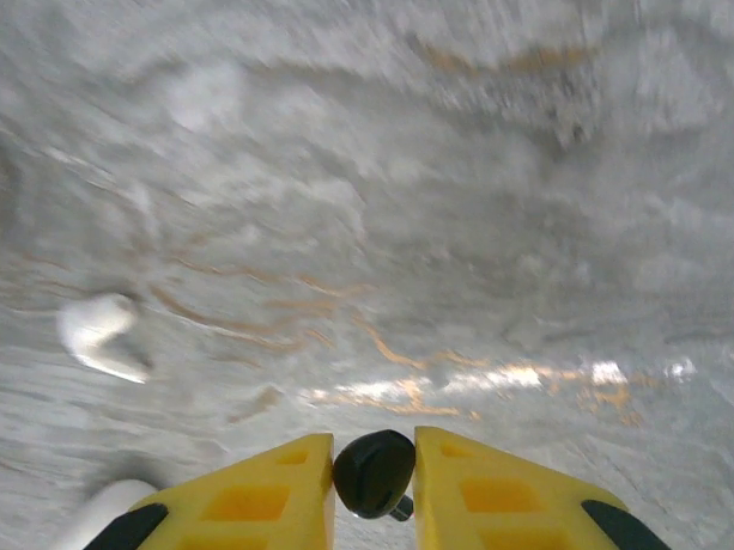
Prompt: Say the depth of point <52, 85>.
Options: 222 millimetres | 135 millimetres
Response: 135 millimetres

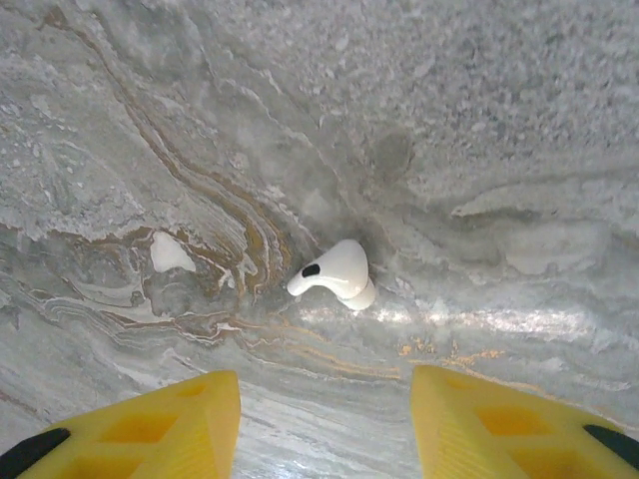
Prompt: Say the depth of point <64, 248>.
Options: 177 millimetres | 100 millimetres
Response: 177 millimetres

